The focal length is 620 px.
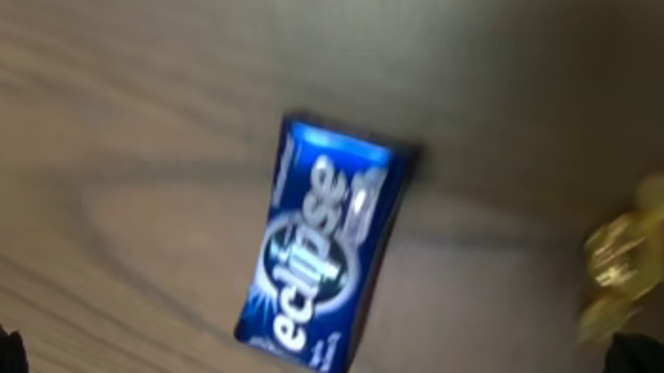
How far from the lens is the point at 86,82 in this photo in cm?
22.8

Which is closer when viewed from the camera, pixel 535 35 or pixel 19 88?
pixel 535 35

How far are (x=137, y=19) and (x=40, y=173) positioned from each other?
0.245 feet

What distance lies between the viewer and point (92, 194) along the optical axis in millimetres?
238

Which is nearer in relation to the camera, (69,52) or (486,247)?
(486,247)

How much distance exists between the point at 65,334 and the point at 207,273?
7.4 cm

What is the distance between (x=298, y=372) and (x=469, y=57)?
0.12 meters

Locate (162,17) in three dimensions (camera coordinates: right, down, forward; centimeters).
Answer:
(-6.0, -6.0, 21.4)

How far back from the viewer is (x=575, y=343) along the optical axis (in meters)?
0.20

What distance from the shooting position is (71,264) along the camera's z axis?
0.25 meters

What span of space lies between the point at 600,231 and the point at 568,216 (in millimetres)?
11

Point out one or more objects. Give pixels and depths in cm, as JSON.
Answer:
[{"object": "gold candy", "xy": [630, 252], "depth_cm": 17.4}]

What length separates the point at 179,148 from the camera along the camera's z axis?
22.3cm

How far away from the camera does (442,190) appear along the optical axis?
20.0 centimetres

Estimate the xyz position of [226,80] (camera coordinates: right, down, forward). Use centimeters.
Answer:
(-3.7, -3.7, 21.3)

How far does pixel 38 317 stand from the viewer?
0.26 meters

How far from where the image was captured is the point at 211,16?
0.686 feet

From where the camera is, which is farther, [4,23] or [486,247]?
[4,23]
